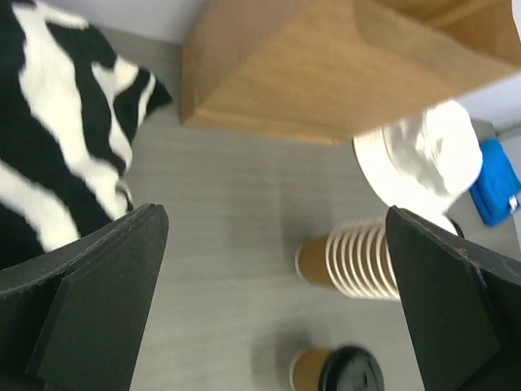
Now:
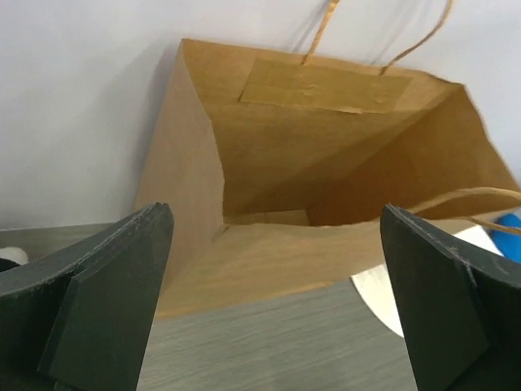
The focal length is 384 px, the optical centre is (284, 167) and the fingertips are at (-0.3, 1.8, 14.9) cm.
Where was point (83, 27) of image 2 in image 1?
out of view
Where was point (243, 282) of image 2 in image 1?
[290, 88]
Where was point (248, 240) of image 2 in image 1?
[327, 17]
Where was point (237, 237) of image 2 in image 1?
[325, 6]
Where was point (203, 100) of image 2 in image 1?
out of view
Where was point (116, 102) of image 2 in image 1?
out of view
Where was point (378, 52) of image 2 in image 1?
out of view
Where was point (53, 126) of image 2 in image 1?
out of view
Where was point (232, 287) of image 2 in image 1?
[275, 92]
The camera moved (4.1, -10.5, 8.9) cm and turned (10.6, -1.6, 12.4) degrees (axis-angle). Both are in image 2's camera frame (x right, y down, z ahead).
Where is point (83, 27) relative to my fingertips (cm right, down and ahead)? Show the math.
Same point in image 1: out of view, so can't triangulate
Estimated depth ≈ 22.2 cm
Right of the camera ≈ -11.8 cm
Down from the camera ≈ -8.2 cm
From the fingertips = (right, down, depth) - fingertips = (-11.8, -8.2, 22.2) - (-0.3, 1.8, 14.9) = (-11.5, -10.0, 7.3) cm
Is that point where the fingertips would close? no
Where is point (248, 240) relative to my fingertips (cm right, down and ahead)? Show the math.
Same point in image 1: (327, 17)
Lens distortion: small
Corrected for the turn = (327, 17) rotated by (-10.6, 1.6, -12.4) degrees = (311, 87)
Parallax in y = 87 - 240 = -153 px
Pixels from centre = 87 - 167 = -80 px
Depth = (focal length × move down - pixels from centre × move ahead) / parallax = (384 × (-10.5) - (-80) × 8.9) / (-153) = (-4032 - (-712)) / (-153) = -3320 / (-153) = 21.7 cm
Right of the camera = (x - centre x) × depth / focal length = (248 - 284) × 21.7 / 384 = -2.0 cm
Down from the camera = (y - centre y) × depth / focal length = (240 - 167) × 21.7 / 384 = 4.1 cm
From the fingertips = (right, down, depth) - fingertips = (-2.0, 4.1, 21.7) - (-0.3, 1.8, 14.9) = (-1.7, 2.3, 6.8) cm
Is that point where the fingertips would close? no
